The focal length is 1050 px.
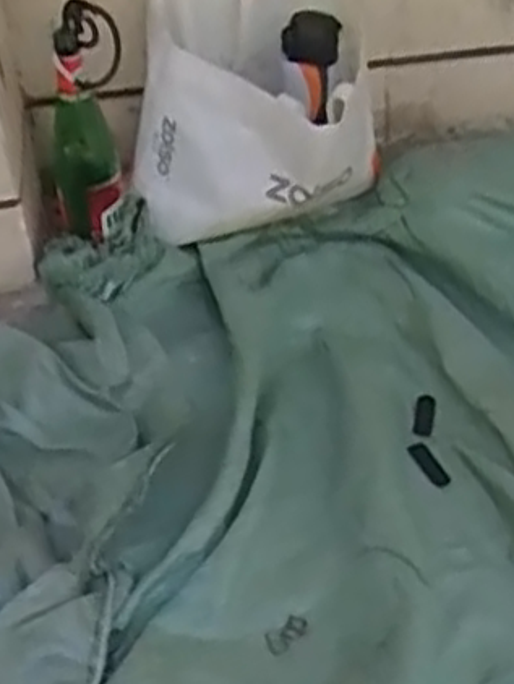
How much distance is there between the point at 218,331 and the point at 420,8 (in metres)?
0.569

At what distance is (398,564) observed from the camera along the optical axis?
0.848 m

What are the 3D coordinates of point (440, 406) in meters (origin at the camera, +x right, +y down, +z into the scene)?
(0.181, 0.064, 1.039)

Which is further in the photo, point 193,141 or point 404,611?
point 193,141

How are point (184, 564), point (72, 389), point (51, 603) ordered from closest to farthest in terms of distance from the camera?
point (51, 603), point (184, 564), point (72, 389)

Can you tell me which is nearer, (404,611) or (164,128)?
(404,611)

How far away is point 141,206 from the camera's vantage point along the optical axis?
1.162 meters

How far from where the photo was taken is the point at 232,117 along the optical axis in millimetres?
1123

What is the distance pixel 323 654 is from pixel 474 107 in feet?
2.830

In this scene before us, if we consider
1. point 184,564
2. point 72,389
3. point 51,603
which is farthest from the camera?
point 72,389

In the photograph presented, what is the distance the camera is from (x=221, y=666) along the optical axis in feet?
2.653

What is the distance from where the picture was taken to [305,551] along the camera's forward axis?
89.9 centimetres

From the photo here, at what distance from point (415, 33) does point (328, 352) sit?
544 mm

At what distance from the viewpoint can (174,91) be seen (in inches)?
43.91

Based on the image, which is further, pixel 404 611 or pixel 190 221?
pixel 190 221

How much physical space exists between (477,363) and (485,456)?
0.120 metres

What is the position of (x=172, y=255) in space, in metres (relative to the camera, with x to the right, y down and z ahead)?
(-0.092, -0.094, 1.165)

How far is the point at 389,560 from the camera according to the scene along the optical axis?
2.791ft

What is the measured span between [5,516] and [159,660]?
0.625ft

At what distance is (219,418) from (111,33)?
16.81 inches

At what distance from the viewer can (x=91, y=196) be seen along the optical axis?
1126mm

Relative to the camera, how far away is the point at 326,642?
0.829 metres

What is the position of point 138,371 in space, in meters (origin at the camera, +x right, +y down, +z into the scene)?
(-0.115, 0.030, 1.025)
